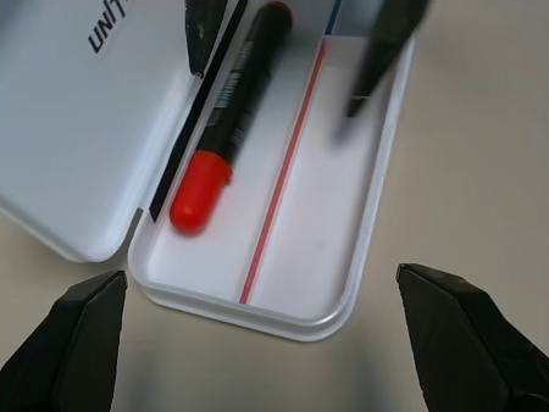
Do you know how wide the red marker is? 1.7 cm
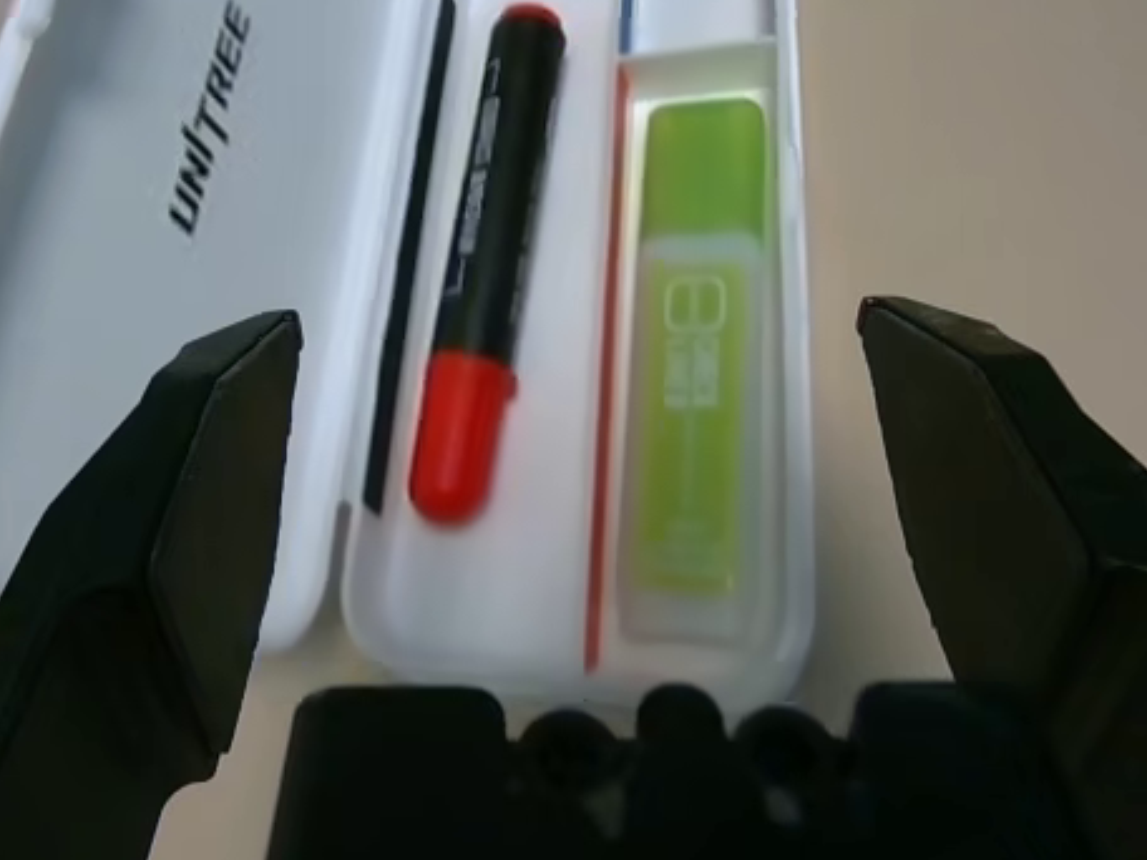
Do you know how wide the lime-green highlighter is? 2.5 cm
